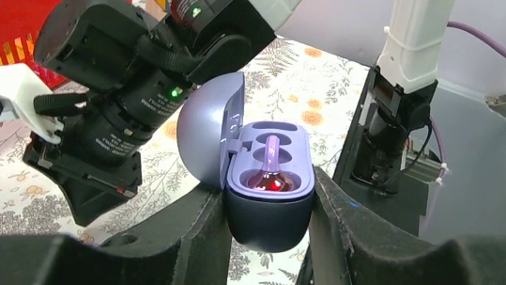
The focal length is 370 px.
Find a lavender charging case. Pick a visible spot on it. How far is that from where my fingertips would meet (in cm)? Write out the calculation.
Where the fingertips would meet: at (270, 172), depth ≈ 14.9 cm
Lavender charging case: at (222, 151), depth ≈ 10.6 cm
Forward = object depth − fingertip depth = 10.6 − 14.9 = -4.3 cm
Right of the fingertips ≈ -1.4 cm
Down from the fingertips ≈ -1.1 cm
Straight-line distance = √(forward² + right² + down²) = √((-4.3)² + (-1.4)² + (-1.1)²) = 4.7 cm
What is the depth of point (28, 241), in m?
0.034
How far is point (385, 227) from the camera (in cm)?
8.5
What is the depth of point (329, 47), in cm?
84.2
